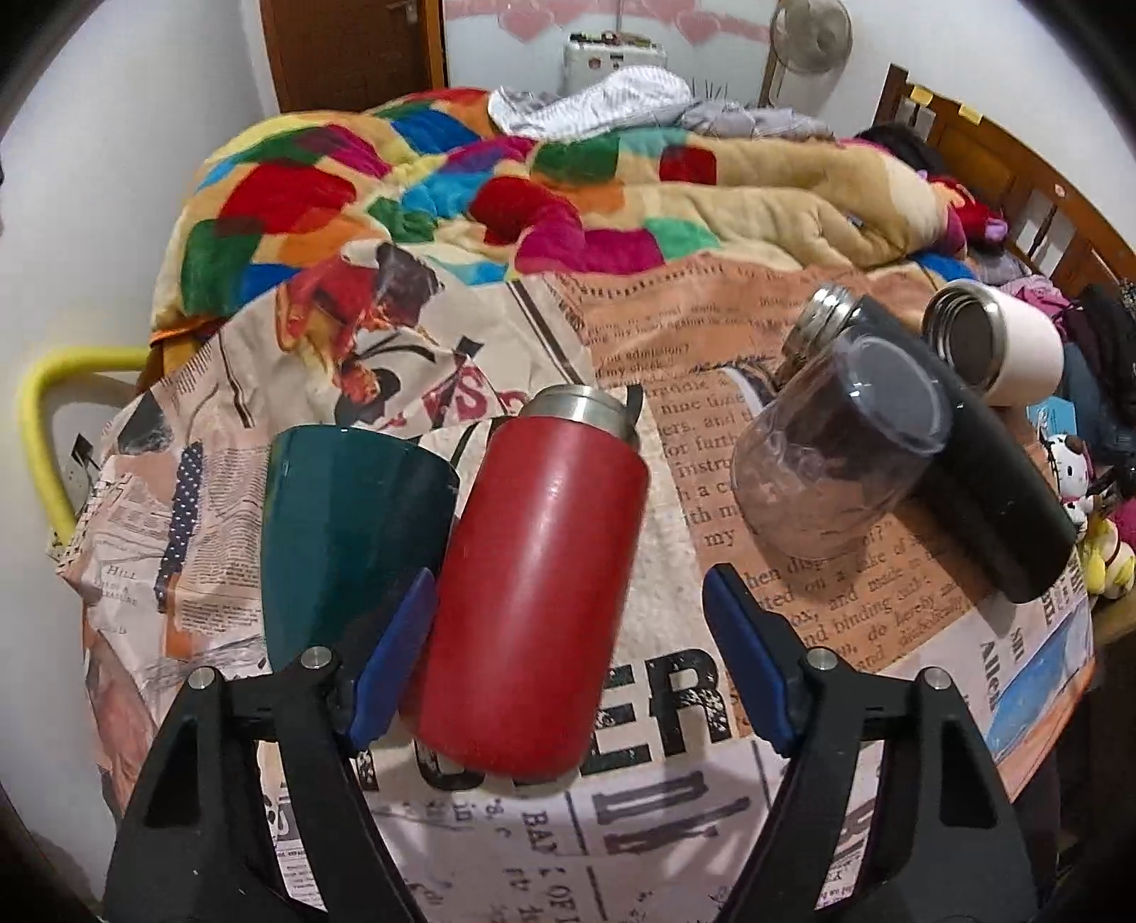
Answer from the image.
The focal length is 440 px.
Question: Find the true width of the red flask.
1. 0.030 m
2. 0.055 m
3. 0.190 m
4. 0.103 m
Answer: 2

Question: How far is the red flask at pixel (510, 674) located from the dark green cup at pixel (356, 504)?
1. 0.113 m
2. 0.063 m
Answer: 2

